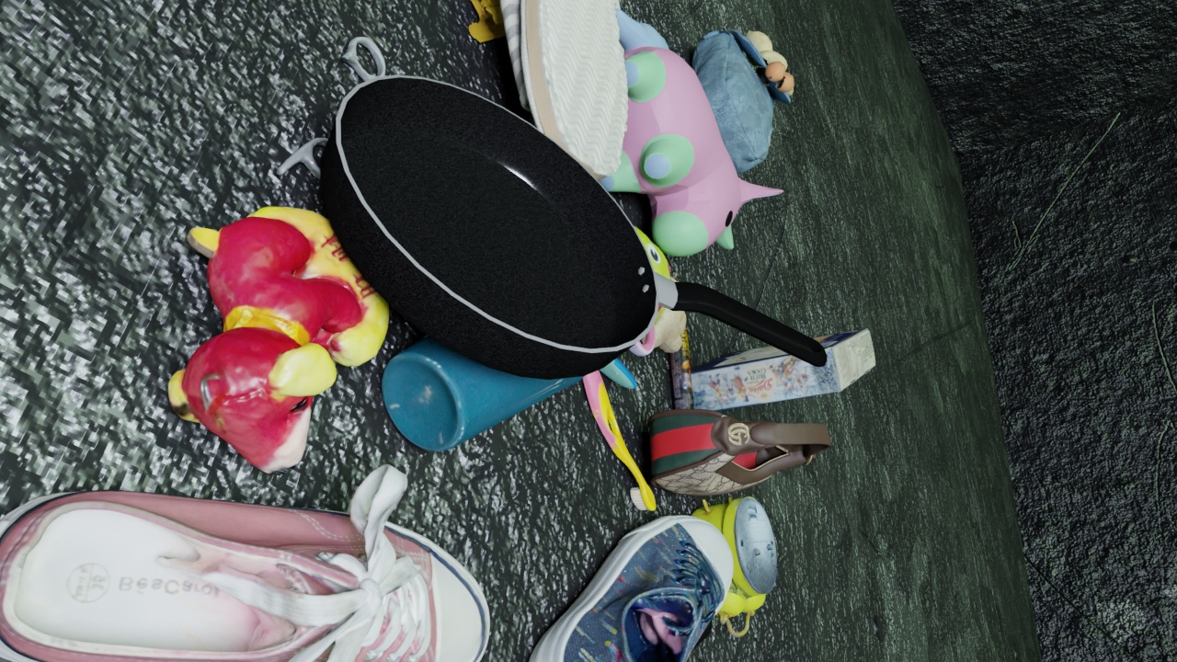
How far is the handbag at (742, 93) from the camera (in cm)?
93.5
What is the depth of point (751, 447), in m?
0.654
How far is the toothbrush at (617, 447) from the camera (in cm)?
65.2
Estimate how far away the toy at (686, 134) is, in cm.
74.0
